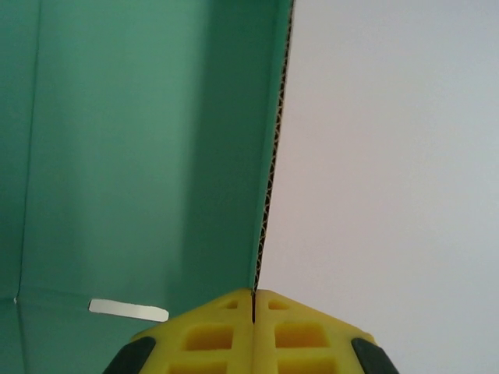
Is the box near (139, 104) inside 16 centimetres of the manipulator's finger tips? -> yes
